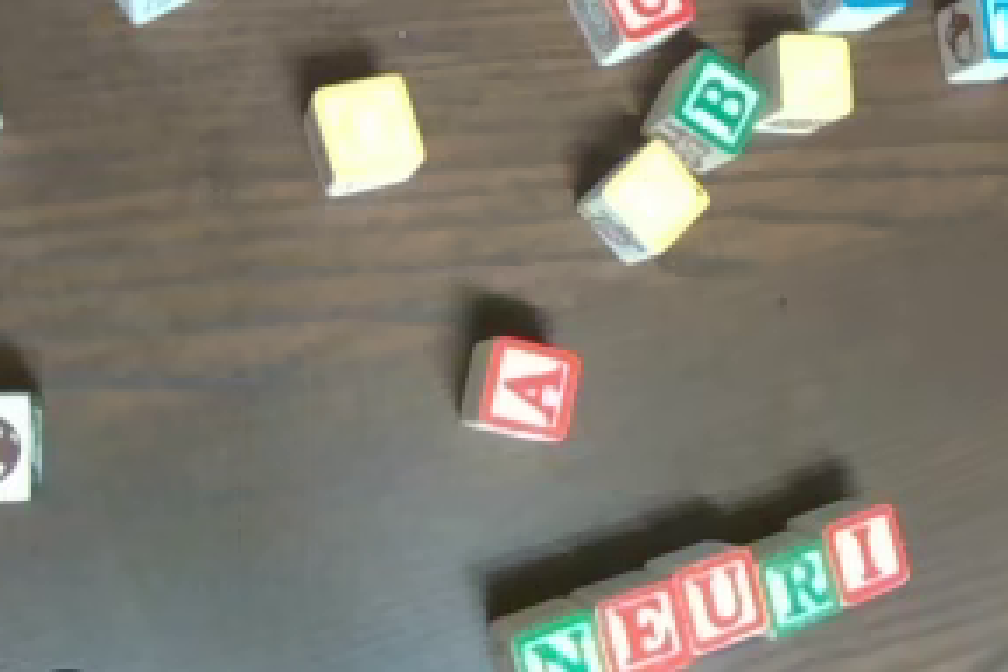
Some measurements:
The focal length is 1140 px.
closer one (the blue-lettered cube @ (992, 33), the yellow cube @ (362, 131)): The yellow cube
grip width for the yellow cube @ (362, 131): 3cm
